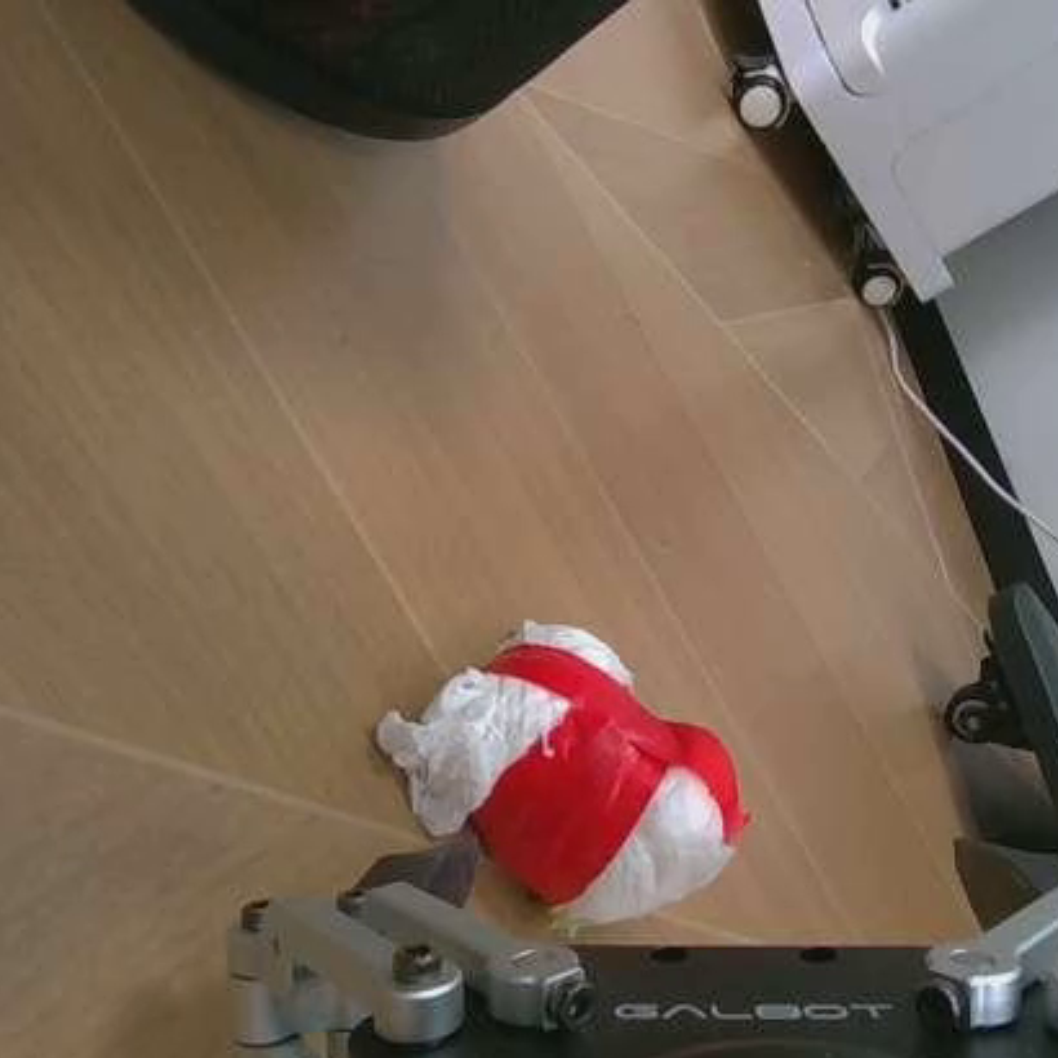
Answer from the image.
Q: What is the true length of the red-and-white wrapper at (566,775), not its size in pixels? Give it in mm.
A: 77 millimeters.
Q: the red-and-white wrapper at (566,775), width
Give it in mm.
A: 52 millimeters.
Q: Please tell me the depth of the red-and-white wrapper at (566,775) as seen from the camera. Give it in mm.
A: 228 millimeters.
